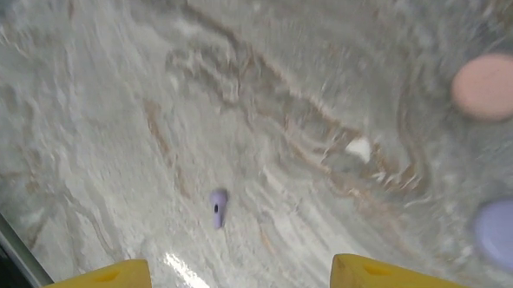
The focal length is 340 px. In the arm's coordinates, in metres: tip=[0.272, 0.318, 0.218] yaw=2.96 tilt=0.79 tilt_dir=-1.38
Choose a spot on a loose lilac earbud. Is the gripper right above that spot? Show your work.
Loose lilac earbud: at (219, 207)
Spot straight below the gripper: (325, 251)
Error right in the image ≈ -0.090 m
Error up in the image ≈ 0.039 m
Image right, in the arm's axes = (cos(yaw), sin(yaw)) = (cos(2.96), sin(2.96)) = (-0.984, 0.181)
Image up, in the arm's axes = (-sin(yaw), cos(yaw)) = (-0.181, -0.984)
Move = error right × image right + error up × image up = -0.090 × (-0.984, 0.181) + 0.039 × (-0.181, -0.984) = (0.082, -0.055) m
Target = tip + move = (0.272, 0.318) + (0.082, -0.055) = (0.354, 0.263) m
Distance to move = √(0.082² + (-0.055)²) = 0.099 m
Lined up (within 0.02 m)? 0.099 ≥ 0.02, so no
